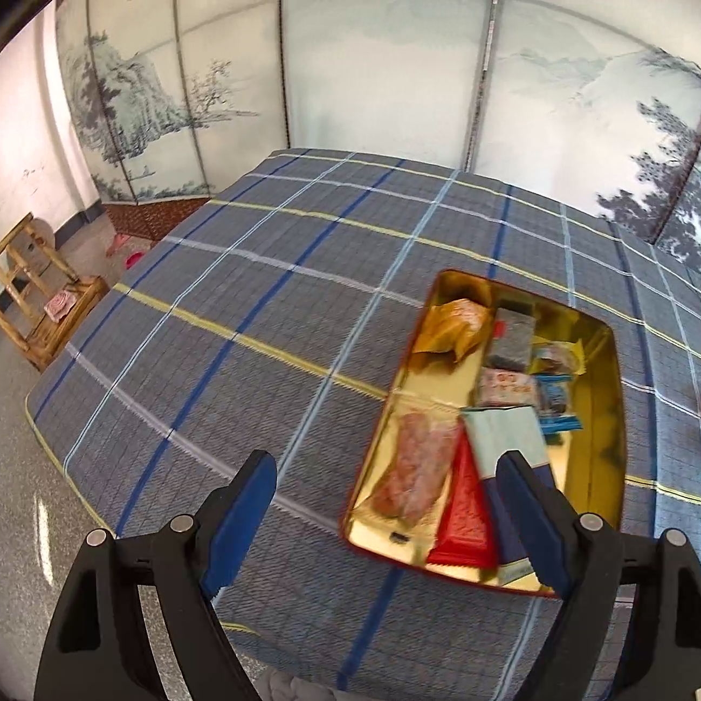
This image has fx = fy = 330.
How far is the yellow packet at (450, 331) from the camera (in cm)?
28.6
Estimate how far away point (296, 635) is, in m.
0.156
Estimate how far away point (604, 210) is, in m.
0.591
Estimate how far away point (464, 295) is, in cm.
29.5
